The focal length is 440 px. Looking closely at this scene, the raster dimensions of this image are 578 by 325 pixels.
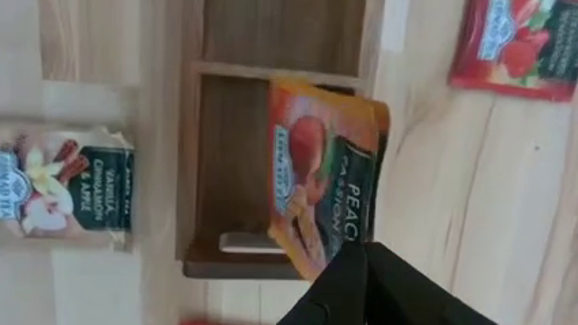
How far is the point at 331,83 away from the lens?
0.597 feet

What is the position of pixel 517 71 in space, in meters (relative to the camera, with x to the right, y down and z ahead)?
(0.126, -0.050, 0.236)

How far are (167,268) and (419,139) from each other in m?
0.15

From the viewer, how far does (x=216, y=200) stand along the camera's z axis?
0.23m

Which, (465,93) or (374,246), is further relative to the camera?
(465,93)

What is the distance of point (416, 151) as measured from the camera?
0.24 m

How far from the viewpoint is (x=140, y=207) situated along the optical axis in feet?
0.76

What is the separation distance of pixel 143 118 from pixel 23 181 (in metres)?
0.06

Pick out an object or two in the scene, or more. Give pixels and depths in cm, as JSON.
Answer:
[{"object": "orange tea sachet", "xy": [323, 192], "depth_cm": 12.9}]

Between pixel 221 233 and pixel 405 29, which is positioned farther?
pixel 405 29

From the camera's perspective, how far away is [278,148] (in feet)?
0.51

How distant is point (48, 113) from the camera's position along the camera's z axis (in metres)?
0.22

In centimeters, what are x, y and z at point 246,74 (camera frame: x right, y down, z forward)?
(-1.6, -3.5, 17.7)

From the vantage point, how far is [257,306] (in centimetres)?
25.3

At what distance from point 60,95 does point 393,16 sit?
0.17 metres

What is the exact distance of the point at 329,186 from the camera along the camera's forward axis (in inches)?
4.93

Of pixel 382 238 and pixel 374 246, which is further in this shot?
pixel 382 238

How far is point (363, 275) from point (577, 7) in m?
0.23
